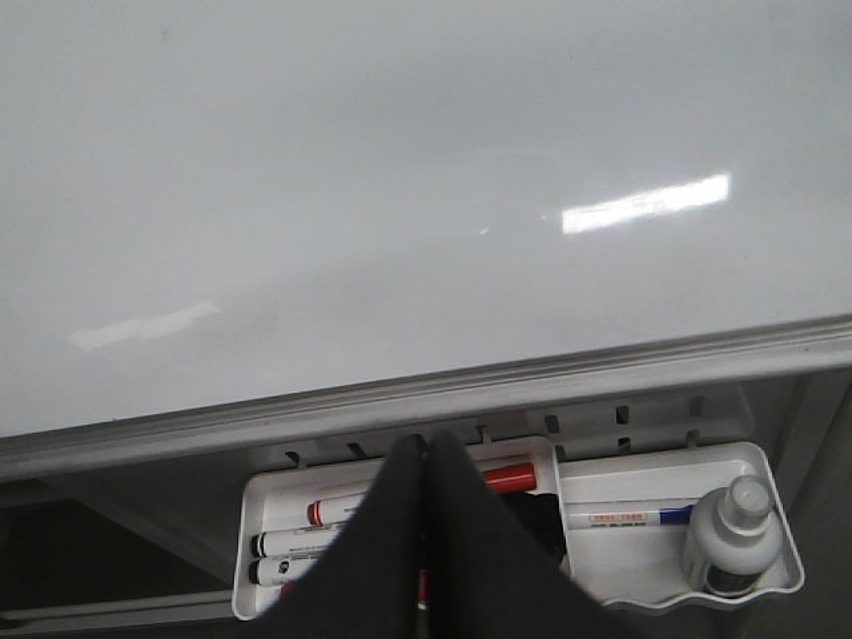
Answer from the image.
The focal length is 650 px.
**Tell me the sideways offset of the marker at (515, 478) relative to the end effector.
[A] 0.052 m right
[B] 0.052 m left**
[A] 0.052 m right

**Does the TCP fall short of the marker at (515, 478) after 0.5 m along its heading?
[A] No
[B] Yes**
[A] No

